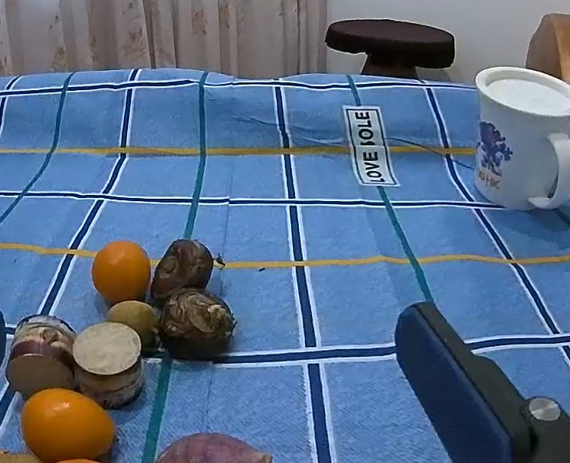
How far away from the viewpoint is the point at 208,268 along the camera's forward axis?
0.266 m

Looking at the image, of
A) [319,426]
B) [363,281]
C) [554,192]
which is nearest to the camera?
[319,426]

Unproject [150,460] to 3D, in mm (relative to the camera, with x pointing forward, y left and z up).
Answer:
(185, 54, -102)

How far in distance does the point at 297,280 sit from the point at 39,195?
0.777ft

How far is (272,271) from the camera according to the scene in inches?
11.84

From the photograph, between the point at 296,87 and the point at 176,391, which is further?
the point at 296,87

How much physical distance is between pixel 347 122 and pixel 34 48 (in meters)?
1.149

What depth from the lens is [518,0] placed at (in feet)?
6.510

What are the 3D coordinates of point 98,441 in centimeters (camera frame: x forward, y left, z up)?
(17.4, 7.3, -9.1)

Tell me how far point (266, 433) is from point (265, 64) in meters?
2.121

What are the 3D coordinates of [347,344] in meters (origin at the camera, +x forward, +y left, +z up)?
(0.247, -0.034, -0.060)

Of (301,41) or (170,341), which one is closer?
(170,341)

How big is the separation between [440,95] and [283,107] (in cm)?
16.5

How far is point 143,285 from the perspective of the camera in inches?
10.46

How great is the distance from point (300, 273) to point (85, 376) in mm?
150

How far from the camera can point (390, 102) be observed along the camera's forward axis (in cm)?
44.4

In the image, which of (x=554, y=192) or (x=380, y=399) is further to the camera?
(x=554, y=192)

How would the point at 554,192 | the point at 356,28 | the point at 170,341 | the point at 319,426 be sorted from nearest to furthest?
the point at 319,426 → the point at 170,341 → the point at 554,192 → the point at 356,28

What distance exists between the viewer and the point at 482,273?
0.301 metres

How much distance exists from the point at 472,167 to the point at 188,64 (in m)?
1.483

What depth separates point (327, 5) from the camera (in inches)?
95.40

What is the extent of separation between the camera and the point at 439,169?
1.396 feet

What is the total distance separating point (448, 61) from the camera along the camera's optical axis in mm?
1924
